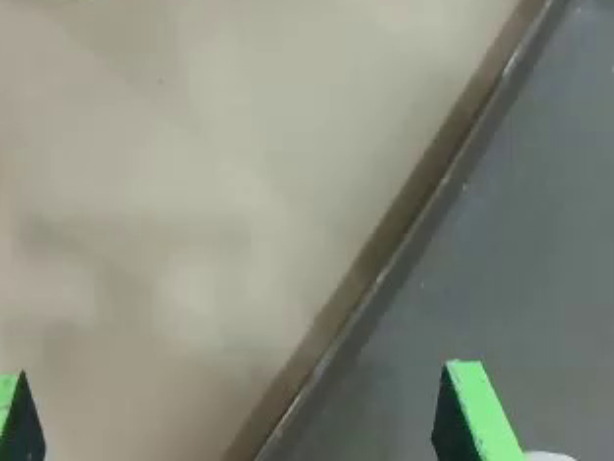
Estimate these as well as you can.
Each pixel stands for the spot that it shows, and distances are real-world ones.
How far do you reckon the spot at (252, 189) is from the spot at (328, 391)? Answer: 7.8 cm or so.
Find the distance between the spot at (257, 204) and the camera. Answer: The camera is 25.4 cm from the spot at (257, 204).
Can you estimate how far the spot at (4, 261) is from the spot at (257, 204)? Answer: Around 9.2 cm.
If I'm looking through this camera, how far away is the spot at (363, 61)? Answer: It's about 26.8 cm away.
Distance of the spot at (328, 391) from the lens? Answer: Depth: 25.2 cm.
Compare the spot at (452, 218) with the spot at (4, 261): which one is closer to the camera? Answer: That would be the spot at (4, 261).
